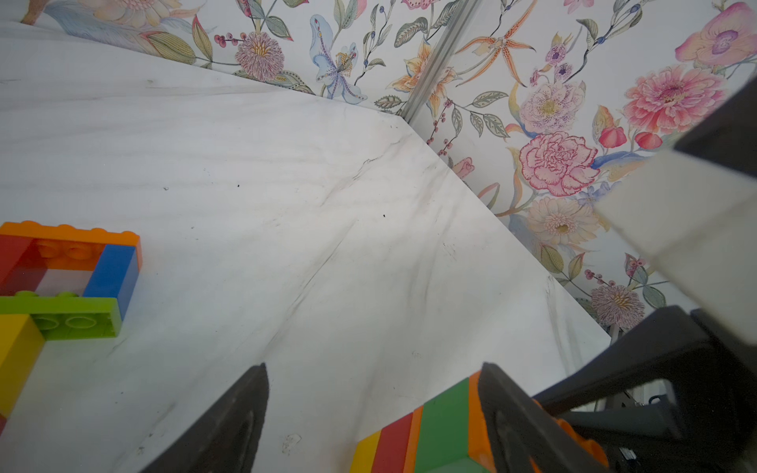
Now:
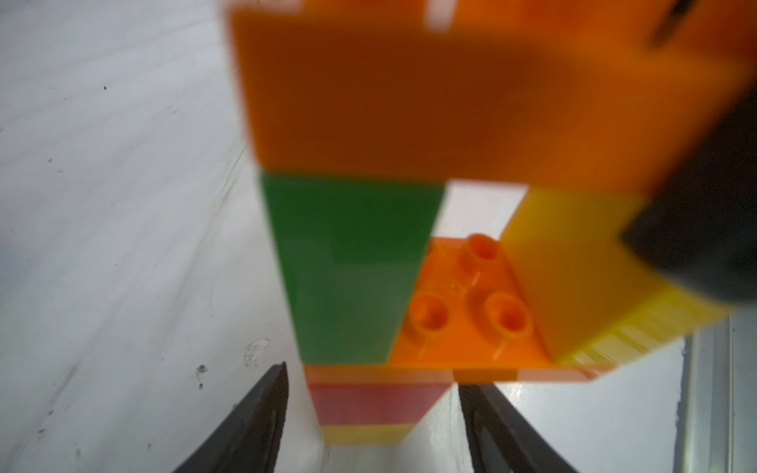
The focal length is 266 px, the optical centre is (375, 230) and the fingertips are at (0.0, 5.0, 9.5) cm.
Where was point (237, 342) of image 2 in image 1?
[279, 429]
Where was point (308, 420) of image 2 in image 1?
out of view
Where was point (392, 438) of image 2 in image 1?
out of view
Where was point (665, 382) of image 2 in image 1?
out of view
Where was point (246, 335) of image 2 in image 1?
[286, 424]
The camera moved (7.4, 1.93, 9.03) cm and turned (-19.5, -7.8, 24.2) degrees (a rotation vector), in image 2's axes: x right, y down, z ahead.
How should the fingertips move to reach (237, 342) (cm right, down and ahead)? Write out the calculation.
Same point in image 1: (279, 429)
Lens distortion: small
Without the rotation = (279, 429) rotated by (19.5, 7.8, -24.2) degrees = (386, 322)
Shift in x = 386 − 237 = 149 px
Pixels from centre = 386 − 375 = 11 px
Depth = (focal length × move right − pixels from centre × move ahead) / shift = (266 × 7.4 − 11 × 9.03) / 149 = (1968.4 − 99.33) / 149 = 1869.07 / 149 = 12.5 cm
Right of the camera ≈ -6.4 cm
Down from the camera ≈ 5.0 cm
From the fingertips = (right, down, depth) − fingertips = (-6.4, 5.0, 12.5) − (0.0, 5.0, 9.5) = (-6.4, 0.0, 3.0) cm
Between the fingers? no
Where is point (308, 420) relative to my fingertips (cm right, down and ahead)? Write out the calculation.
Same point in image 1: out of view, so can't triangulate
Estimated depth ≈ 11.7 cm
Right of the camera ≈ -2.9 cm
Down from the camera ≈ 7.9 cm
From the fingertips = (right, down, depth) − fingertips = (-2.9, 7.9, 11.7) − (0.0, 5.0, 9.5) = (-2.9, 2.9, 2.2) cm
Between the fingers? no
